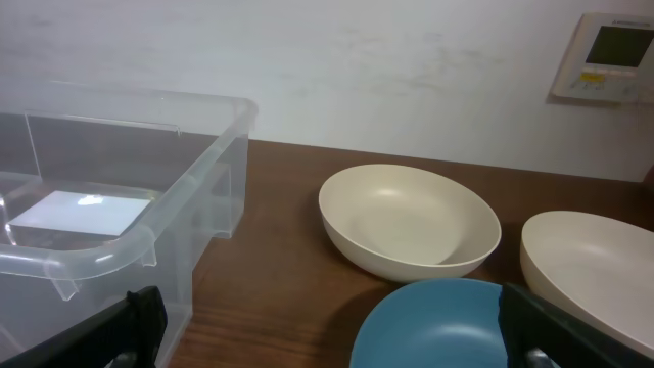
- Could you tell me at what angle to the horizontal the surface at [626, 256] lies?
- 52 deg.
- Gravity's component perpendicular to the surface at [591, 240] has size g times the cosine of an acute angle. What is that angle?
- 60 deg.
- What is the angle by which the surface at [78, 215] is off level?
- 0 deg.
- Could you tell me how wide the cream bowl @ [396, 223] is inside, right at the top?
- 188 mm.
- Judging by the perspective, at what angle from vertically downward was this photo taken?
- 60 deg.
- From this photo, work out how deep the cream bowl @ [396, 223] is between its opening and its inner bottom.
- 48 mm.
